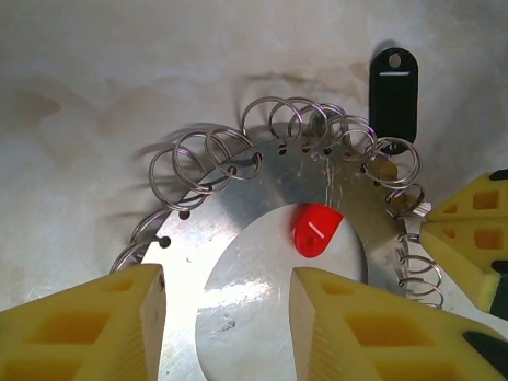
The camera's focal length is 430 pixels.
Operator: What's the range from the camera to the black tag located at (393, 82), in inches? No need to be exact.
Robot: approx. 8 inches
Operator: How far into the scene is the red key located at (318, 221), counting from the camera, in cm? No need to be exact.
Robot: approx. 18 centimetres
